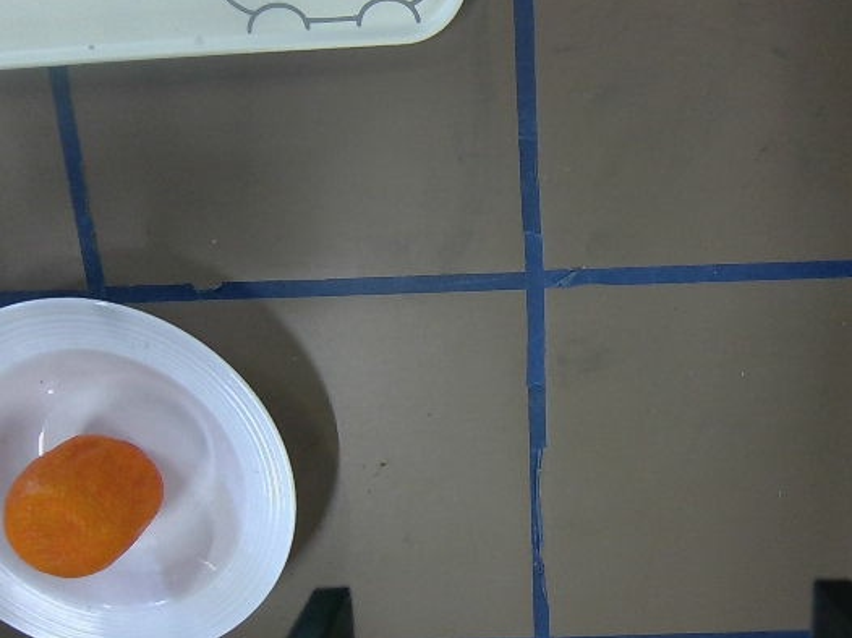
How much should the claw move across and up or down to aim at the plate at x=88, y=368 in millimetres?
253 mm to the left; 13 mm up.

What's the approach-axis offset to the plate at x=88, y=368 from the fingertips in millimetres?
257 mm.

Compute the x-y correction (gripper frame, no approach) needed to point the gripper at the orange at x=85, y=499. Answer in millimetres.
237 mm to the left; 50 mm down.

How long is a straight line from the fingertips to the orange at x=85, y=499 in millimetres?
327 mm.

